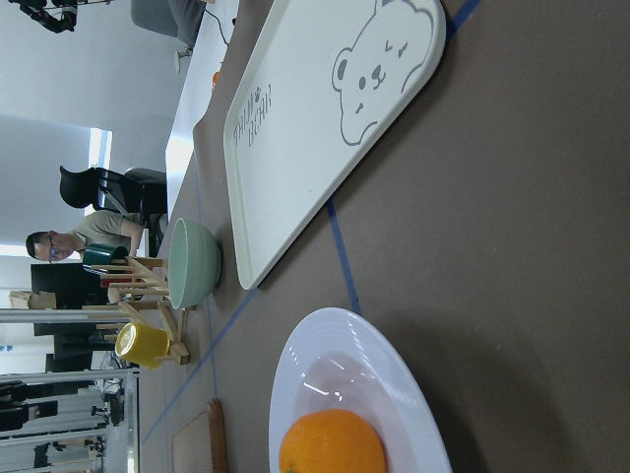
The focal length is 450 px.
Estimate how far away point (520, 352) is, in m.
0.216
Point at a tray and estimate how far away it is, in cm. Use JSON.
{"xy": [336, 68], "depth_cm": 38.8}
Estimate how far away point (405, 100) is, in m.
0.289
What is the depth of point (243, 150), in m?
0.595
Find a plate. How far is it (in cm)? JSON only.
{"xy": [338, 364], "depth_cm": 31.8}
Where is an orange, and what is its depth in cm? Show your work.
Position in the image: (331, 440)
Opposite edges: (283, 440), (379, 440)
Apparent size = 379 - 283 = 96 px
True size ≈ 6.3 cm
Distance = focal length · true size / apparent size = 450 · 6.3 / 96 = 29.5 cm
